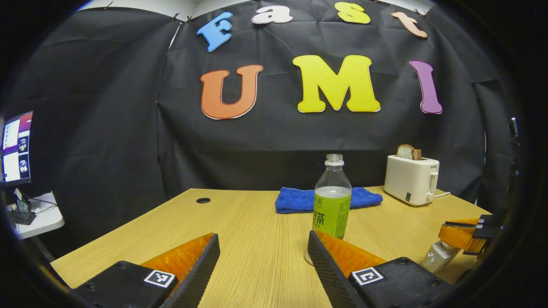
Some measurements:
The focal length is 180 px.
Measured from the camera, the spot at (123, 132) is 52.7 cm away.
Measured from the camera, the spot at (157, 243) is 27.0 cm away.
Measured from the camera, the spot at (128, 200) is 51.9 cm away.
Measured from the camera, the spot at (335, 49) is 63.1 cm away.
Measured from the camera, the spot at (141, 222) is 34.8 cm away.
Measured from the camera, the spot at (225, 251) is 28.2 cm away.
